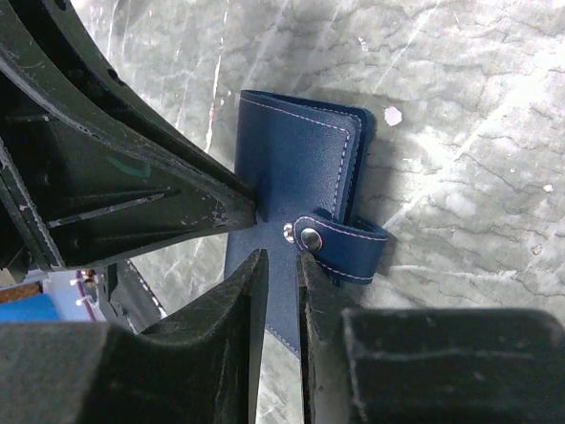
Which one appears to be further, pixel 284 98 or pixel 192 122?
pixel 192 122

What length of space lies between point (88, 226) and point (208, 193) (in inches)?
2.04

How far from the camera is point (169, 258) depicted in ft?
0.998

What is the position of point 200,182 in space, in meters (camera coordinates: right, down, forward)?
(-0.033, -0.012, 0.154)

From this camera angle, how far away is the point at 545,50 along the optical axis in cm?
9.7

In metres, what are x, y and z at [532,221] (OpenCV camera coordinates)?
(0.073, 0.003, 0.106)

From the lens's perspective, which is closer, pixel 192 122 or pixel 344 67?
pixel 344 67

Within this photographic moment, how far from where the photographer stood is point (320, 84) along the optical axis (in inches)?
6.21

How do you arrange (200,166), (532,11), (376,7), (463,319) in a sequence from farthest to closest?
(200,166)
(376,7)
(532,11)
(463,319)

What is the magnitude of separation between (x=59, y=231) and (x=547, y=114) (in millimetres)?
169

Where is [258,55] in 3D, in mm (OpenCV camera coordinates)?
(-12, -76, 184)

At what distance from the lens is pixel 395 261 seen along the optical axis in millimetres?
144

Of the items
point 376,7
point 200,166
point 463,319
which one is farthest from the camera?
point 200,166

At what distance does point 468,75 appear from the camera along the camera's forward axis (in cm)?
11.3

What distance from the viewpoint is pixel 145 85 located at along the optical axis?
0.285 m

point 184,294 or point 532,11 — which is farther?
point 184,294

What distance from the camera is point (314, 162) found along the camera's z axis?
141 millimetres

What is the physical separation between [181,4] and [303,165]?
155mm

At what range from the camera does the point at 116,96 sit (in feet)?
0.497

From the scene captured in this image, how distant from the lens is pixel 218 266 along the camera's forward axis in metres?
0.248

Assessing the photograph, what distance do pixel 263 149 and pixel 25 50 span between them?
0.291 ft

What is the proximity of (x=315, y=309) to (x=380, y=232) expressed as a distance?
71 millimetres

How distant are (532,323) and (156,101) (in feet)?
0.930
